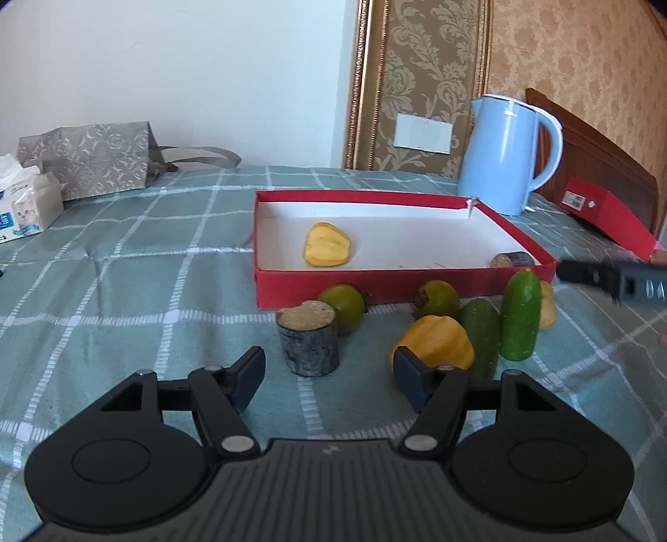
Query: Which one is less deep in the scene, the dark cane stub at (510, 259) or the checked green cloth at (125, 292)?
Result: Closer: the checked green cloth
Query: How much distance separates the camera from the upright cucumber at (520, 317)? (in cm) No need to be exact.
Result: I'd estimate 19 cm.
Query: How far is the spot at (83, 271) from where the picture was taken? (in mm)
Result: Close to 243 mm.
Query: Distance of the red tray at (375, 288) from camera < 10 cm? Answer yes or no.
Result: No.
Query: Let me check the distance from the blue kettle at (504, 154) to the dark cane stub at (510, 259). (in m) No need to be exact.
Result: They're about 0.36 m apart.
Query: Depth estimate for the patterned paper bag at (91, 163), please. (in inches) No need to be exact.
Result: Estimated at 16 in.
